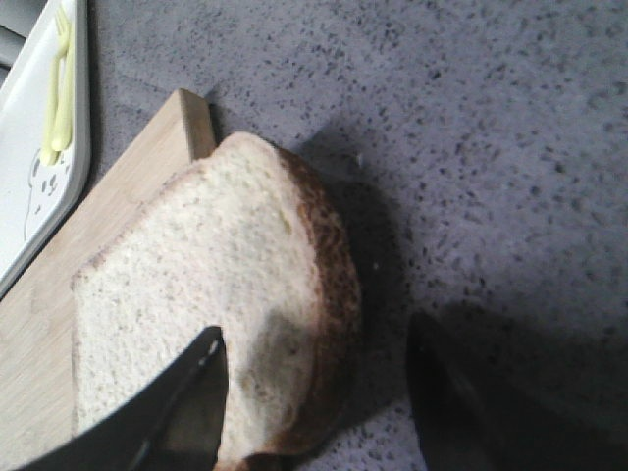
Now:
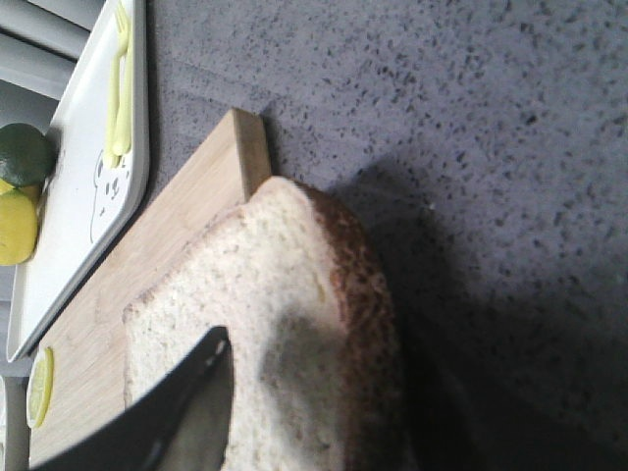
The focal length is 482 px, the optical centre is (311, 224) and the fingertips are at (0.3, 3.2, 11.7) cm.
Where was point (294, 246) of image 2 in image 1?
[259, 190]
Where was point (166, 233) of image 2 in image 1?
[111, 211]
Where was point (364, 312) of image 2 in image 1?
[327, 239]
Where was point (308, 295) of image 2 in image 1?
[274, 230]
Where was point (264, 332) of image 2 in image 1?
[229, 268]
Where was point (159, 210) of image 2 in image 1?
[103, 192]
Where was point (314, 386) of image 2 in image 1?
[282, 302]
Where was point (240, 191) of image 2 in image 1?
[187, 160]
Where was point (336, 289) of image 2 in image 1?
[303, 220]
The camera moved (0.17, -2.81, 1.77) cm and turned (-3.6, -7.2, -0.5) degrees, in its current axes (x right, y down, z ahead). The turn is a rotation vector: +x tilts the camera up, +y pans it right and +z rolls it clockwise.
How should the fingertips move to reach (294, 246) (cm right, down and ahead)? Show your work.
In image 1: (259, 190)
Lens distortion: small
With the camera's turn undone = (259, 190) rotated by (3.6, 7.2, 0.5) degrees = (320, 159)
Parallax in y = 159 − 246 = -87 px
Pixels from centre = 159 − 224 = -65 px
Depth = (focal length × move down − pixels from centre × move ahead) ÷ parallax = (482 × (-2.81) − (-65) × 1.77) ÷ (-87) = (-1354.42 − (-115.05)) ÷ (-87) = -1239.37 ÷ (-87) = 14.2 cm
Right of the camera = (x − centre x) × depth ÷ focal length = (294 − 311) × 14.2 ÷ 482 = -0.5 cm
Down from the camera = (y − centre y) × depth ÷ focal length = (246 − 224) × 14.2 ÷ 482 = 0.6 cm
From the fingertips = (right, down, depth) − fingertips = (-0.5, 0.6, 14.2) − (0.3, 3.2, 11.7) = (-0.8, -2.6, 2.5) cm
Would closing now pinch that exact spot? no
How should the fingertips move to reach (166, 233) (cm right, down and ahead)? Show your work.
In image 1: (111, 211)
Lens distortion: small
With the camera's turn undone = (111, 211) rotated by (3.6, 7.2, 0.5) degrees = (178, 180)
Parallax in y = 180 − 233 = -53 px
Pixels from centre = 180 − 224 = -44 px
Depth = (focal length × move down − pixels from centre × move ahead) ÷ parallax = (482 × (-2.81) − (-44) × 1.77) ÷ (-53) = (-1354.42 − (-77.88)) ÷ (-53) = -1276.54 ÷ (-53) = 24.1 cm
Right of the camera = (x − centre x) × depth ÷ focal length = (166 − 311) × 24.1 ÷ 482 = -7.2 cm
Down from the camera = (y − centre y) × depth ÷ focal length = (233 − 224) × 24.1 ÷ 482 = 0.5 cm
From the fingertips = (right, down, depth) − fingertips = (-7.2, 0.5, 24.1) − (0.3, 3.2, 11.7) = (-7.5, -2.7, 12.4) cm
Would closing now pinch that exact spot? no
